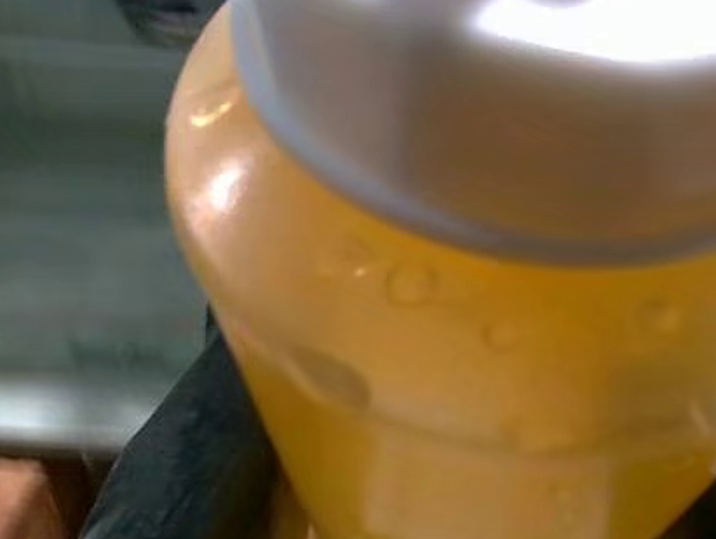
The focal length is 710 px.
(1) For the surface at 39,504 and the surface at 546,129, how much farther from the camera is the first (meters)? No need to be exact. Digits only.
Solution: 0.73
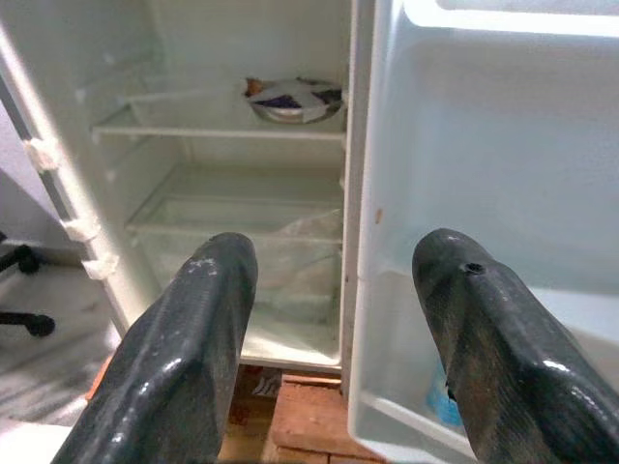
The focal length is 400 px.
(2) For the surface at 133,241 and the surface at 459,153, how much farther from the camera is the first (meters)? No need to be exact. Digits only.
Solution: 0.36
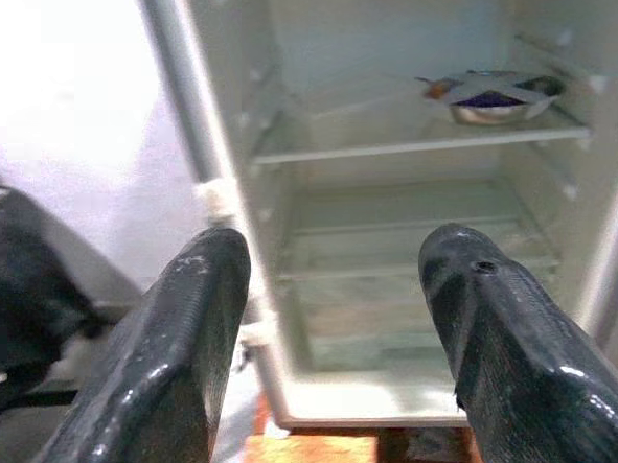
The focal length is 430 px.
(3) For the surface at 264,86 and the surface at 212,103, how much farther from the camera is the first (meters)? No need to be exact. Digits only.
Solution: 0.17
